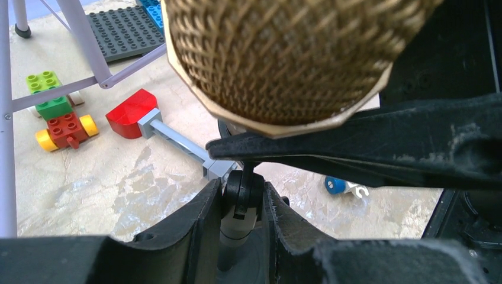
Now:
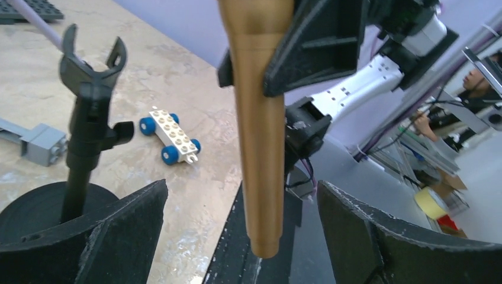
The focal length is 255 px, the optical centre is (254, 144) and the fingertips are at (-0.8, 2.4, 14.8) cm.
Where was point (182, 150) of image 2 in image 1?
[349, 182]
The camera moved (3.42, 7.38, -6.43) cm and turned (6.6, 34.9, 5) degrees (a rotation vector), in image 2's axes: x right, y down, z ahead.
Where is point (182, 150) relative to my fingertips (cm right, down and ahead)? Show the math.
Match in image 1: (349, 182)
Lens distortion: small
Without the rotation = (349, 182) rotated by (-6.6, -34.9, -5) degrees = (193, 210)
Parallax in y = 210 - 150 = 60 px
Pixels from centre = 210 - 144 = 66 px
Depth = (focal length * move down - pixels from centre * move ahead) / parallax = (255 * 7.38 - 66 * (-6.43)) / 60 = (1881.9 - (-424.38)) / 60 = 2306.28 / 60 = 38.4 cm
Right of the camera = (x - centre x) * depth / focal length = (182 - 254) * 38.4 / 255 = -10.8 cm
Down from the camera = (y - centre y) * depth / focal length = (150 - 144) * 38.4 / 255 = 0.9 cm
Offset = (right, down, depth) - fingertips = (-10.8, 0.9, 38.4) - (-0.8, 2.4, 14.8) = (-10.0, -1.5, 23.6) cm
Would closing now pinch that exact spot? no
